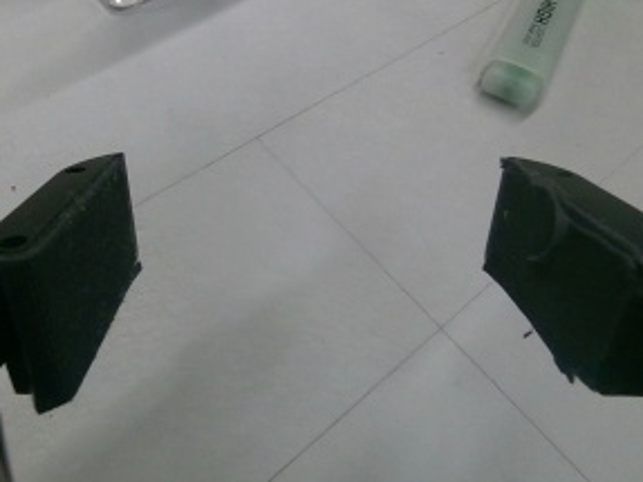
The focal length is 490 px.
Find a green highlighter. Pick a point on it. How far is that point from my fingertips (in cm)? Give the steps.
Where the fingertips would meet: at (301, 209), depth: about 10.8 cm
Green highlighter: at (541, 30), depth: about 19.8 cm
Ahead = object depth - fingertip depth = 19.8 - 10.8 = 9.0 cm
Right of the fingertips: about 10.2 cm
Down from the fingertips: about -7.8 cm
Total distance = sqrt(ahead^2 + right^2 + down^2) = sqrt(9.0^2 + 10.2^2 + (-7.8)^2) = 15.7 cm
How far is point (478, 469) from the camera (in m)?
0.127
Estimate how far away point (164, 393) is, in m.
0.132
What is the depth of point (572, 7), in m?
0.212
